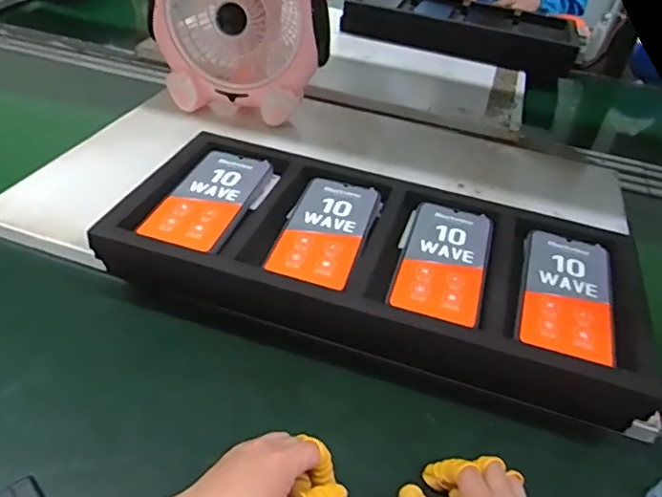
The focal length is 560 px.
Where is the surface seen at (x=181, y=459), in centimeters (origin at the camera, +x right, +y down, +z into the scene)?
(-11.2, 15.7, 41.6)

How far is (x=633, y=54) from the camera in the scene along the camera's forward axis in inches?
45.46

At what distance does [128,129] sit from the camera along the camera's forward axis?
0.78 m

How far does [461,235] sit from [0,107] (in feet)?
2.79

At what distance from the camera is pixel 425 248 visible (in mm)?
535

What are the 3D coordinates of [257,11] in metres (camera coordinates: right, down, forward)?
(-0.099, -0.318, 0.750)

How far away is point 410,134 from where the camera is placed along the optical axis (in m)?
0.85

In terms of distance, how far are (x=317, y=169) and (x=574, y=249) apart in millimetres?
279

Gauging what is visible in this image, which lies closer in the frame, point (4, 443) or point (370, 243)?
point (4, 443)

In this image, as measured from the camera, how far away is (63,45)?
103.7 cm

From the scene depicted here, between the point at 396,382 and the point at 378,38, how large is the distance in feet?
2.86

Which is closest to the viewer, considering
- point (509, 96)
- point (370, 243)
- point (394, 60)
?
point (370, 243)

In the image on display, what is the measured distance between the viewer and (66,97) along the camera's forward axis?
972 millimetres

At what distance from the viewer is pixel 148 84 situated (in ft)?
3.06

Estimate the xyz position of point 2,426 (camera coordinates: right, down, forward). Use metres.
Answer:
(-0.261, 0.142, 0.443)

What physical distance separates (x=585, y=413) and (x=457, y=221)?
0.22m

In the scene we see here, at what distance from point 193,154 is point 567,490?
1.568 ft

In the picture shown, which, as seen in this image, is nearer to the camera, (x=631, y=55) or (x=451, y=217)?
(x=451, y=217)

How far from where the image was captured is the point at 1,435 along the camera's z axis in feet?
1.43

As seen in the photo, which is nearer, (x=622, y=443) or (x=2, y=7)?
(x=622, y=443)

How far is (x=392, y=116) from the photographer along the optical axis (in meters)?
0.91

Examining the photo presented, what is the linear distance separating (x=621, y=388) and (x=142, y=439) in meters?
0.36

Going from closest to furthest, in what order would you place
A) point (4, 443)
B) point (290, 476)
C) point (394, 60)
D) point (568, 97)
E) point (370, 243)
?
point (290, 476) < point (4, 443) < point (370, 243) < point (394, 60) < point (568, 97)
